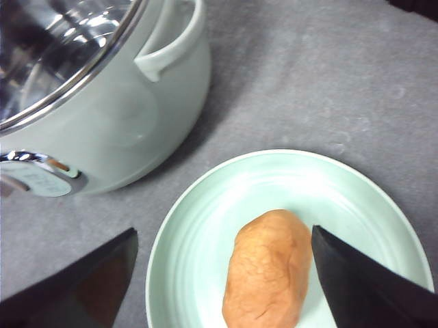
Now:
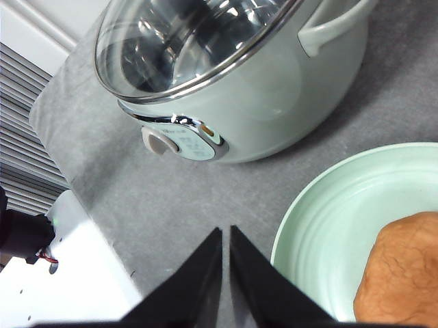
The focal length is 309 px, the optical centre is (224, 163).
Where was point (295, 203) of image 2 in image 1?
[165, 223]
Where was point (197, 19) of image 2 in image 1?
[41, 48]
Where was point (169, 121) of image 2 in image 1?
[6, 159]
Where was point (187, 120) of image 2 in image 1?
[29, 156]
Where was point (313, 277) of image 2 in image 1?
[191, 293]
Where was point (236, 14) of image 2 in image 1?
[85, 41]
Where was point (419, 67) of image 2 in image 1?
[257, 86]
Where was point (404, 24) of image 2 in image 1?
[242, 49]
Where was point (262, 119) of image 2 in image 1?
[117, 145]
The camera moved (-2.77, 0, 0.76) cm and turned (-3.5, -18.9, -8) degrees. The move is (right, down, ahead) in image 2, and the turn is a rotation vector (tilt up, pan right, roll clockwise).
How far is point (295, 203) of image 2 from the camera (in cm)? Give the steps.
In image 1: (165, 223)
Lens distortion: small
Without the rotation = (165, 223) rotated by (3.5, 18.9, 8) degrees = (261, 201)
Disparity in x = 261 - 295 = -34 px
Pixels from centre = 261 - 224 = 37 px
Depth = (focal length * move right - pixels from centre * move ahead) / disparity = (309 * (-2.77) - 37 * 0.76) / (-34) = (-855.93 - 28.12) / (-34) = -884.05 / (-34) = 26.0 cm
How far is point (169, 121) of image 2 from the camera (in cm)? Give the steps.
In image 1: (6, 159)
Lens distortion: small
Without the rotation = (6, 159) rotated by (3.5, 18.9, 8) degrees = (136, 122)
Disparity in x = 136 - 169 = -33 px
Pixels from centre = 136 - 224 = -88 px
Depth = (focal length * move right - pixels from centre * move ahead) / disparity = (309 * (-2.77) - (-88) * 0.76) / (-33) = (-855.93 - (-66.88)) / (-33) = -789.05 / (-33) = 23.9 cm
